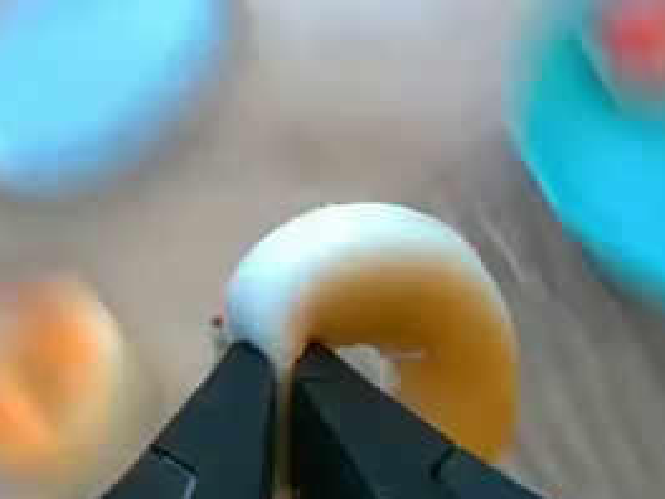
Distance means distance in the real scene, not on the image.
Q: Next, the distance between the spot at pixel (202,23) and the spot at pixel (318,396).
A: 0.390 meters.
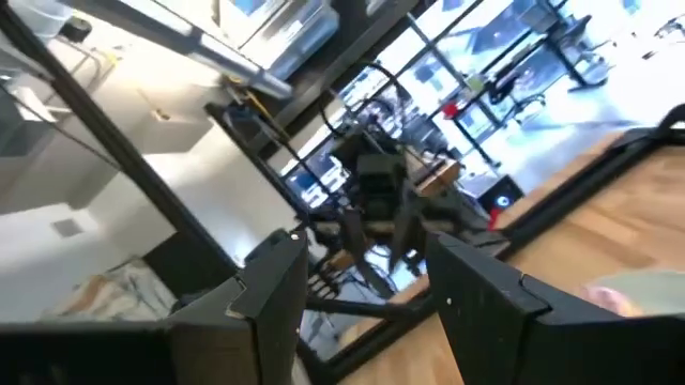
Q: Next, the distance between the spot at pixel (119,83) and the spot at pixel (290,357).
A: 3.486 meters.
